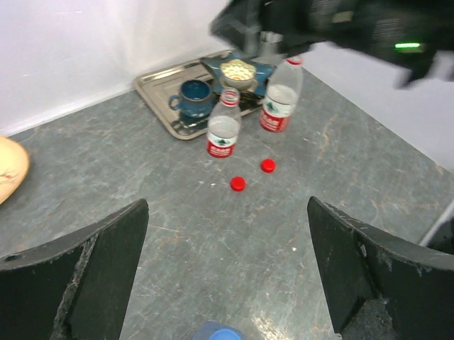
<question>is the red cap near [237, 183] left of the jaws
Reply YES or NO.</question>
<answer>NO</answer>
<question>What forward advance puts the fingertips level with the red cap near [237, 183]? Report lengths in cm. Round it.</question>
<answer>26 centimetres</answer>
